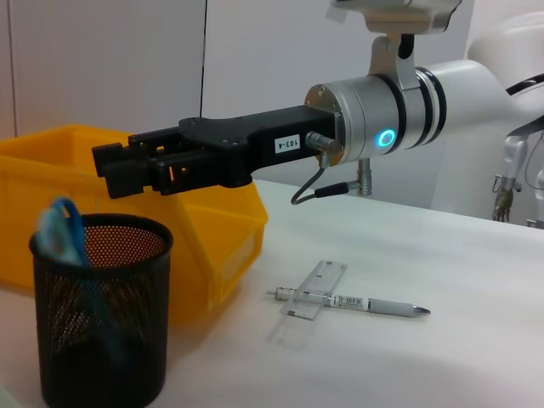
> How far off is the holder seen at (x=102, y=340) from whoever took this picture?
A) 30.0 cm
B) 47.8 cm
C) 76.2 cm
A) 30.0 cm
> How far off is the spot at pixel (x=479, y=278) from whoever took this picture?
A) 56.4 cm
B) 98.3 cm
A) 56.4 cm
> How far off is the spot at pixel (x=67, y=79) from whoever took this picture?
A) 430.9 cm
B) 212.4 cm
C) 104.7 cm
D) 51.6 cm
D) 51.6 cm
